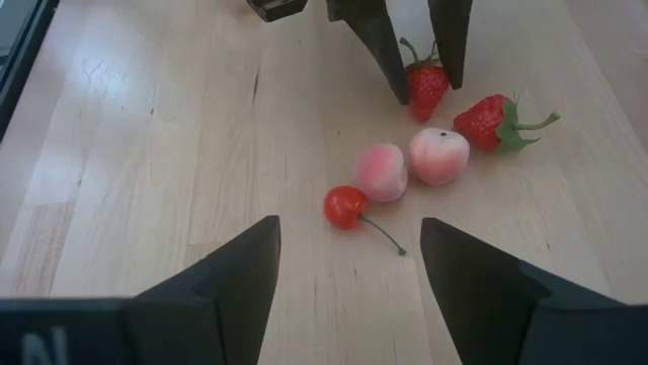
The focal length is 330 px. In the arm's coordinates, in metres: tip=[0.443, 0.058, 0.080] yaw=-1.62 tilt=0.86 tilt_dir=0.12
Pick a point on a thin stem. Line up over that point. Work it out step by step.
Thin stem: pixel (383, 232)
Going straight down, the gripper lands at: (370, 283)
Error right in the picture ≈ 0.010 m
Error up in the picture ≈ 0.028 m
Picture right, in the arm's axes = (cos(yaw), sin(yaw)) = (cos(-1.62), sin(-1.62)) = (-0.049, -0.999)
Picture up, in the arm's axes = (-sin(yaw), cos(yaw)) = (0.999, -0.049)
Move = error right * picture right + error up * picture up = 0.010 * (-0.049, -0.999) + 0.028 * (0.999, -0.049) = (0.027, -0.011) m
Target = tip + move = (0.443, 0.058) + (0.027, -0.011) = (0.470, 0.047) m
Distance to move = sqrt(0.027^2 + (-0.011)^2) = 0.029 m
Already lined up (within 0.02 m)? 0.029 >= 0.02, so no
